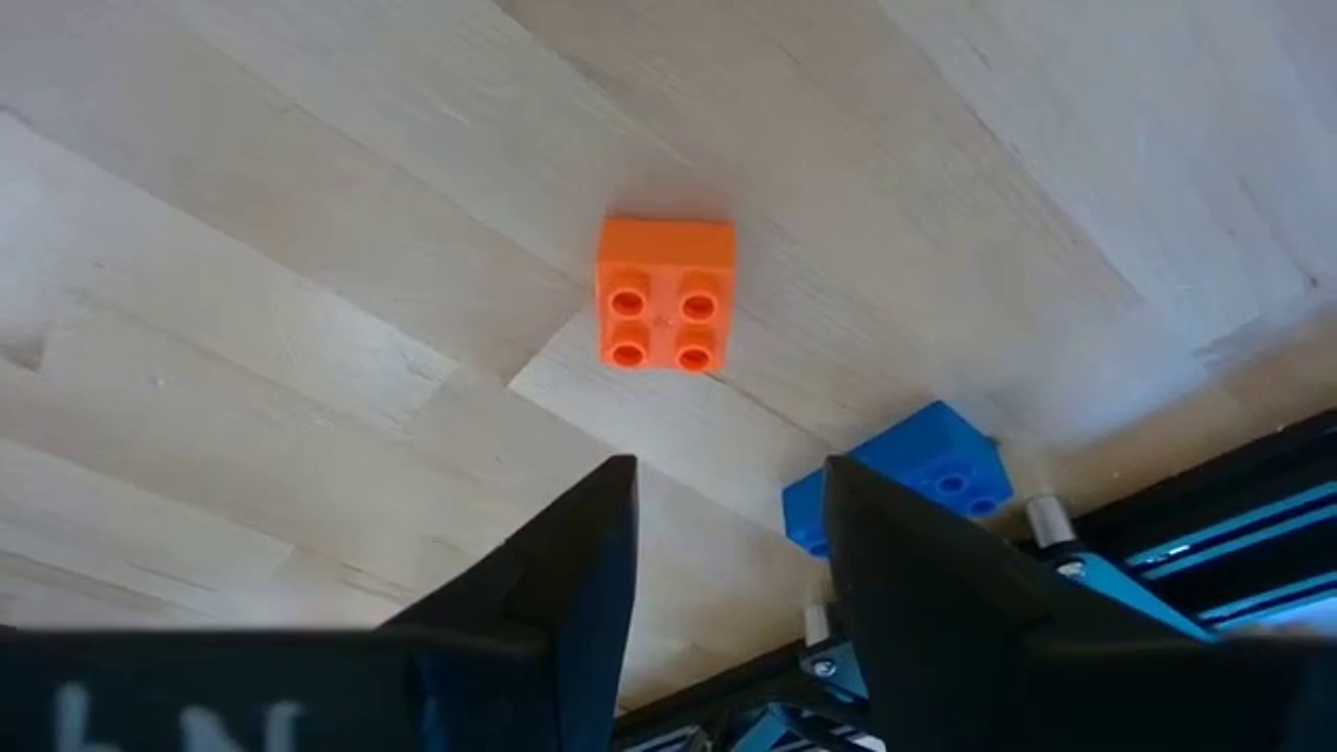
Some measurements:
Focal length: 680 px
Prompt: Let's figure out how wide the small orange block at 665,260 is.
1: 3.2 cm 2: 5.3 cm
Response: 1: 3.2 cm

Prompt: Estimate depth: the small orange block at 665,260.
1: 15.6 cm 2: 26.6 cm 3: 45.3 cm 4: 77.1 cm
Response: 1: 15.6 cm

